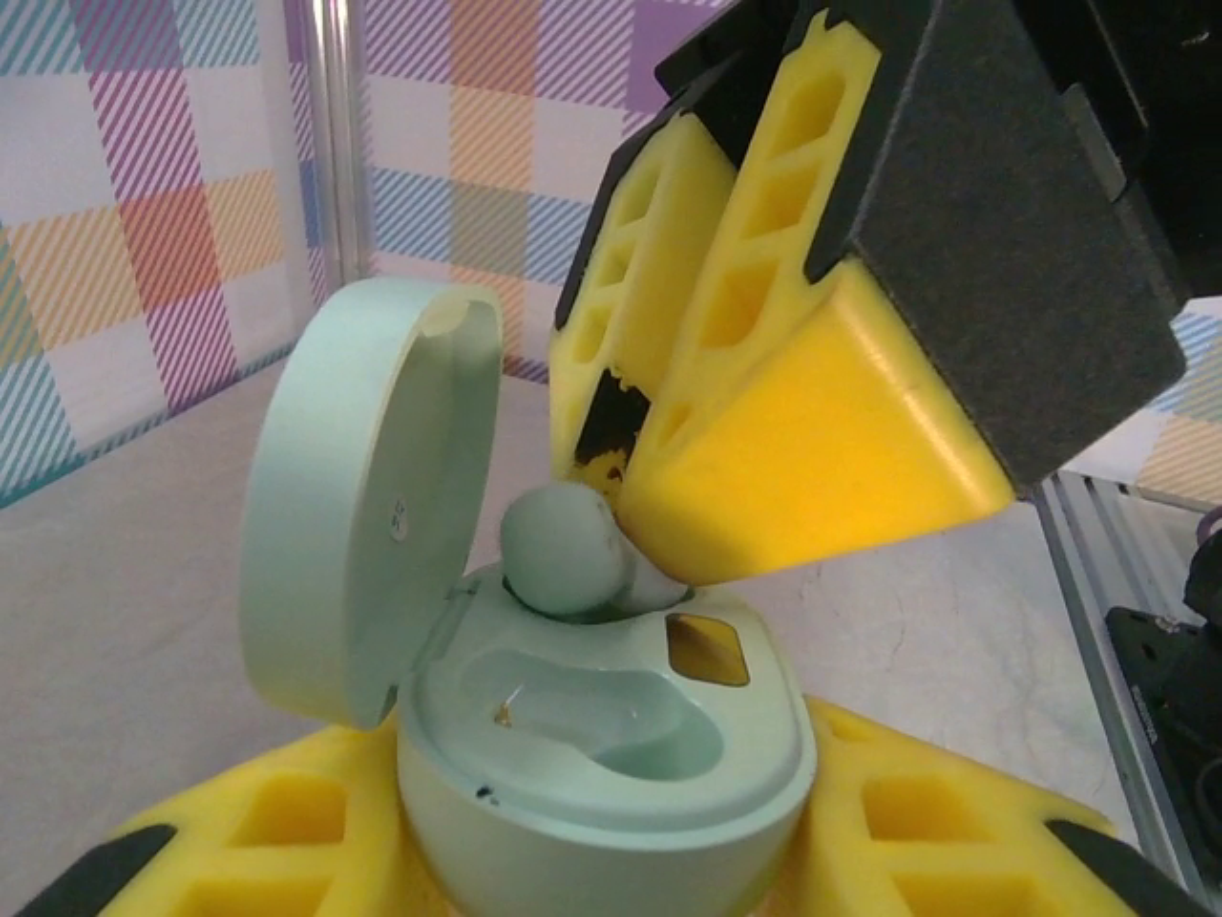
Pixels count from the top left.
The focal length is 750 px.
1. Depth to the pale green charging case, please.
6.6 centimetres
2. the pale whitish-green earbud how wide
1.7 centimetres
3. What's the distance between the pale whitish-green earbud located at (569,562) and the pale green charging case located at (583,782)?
2.3 centimetres
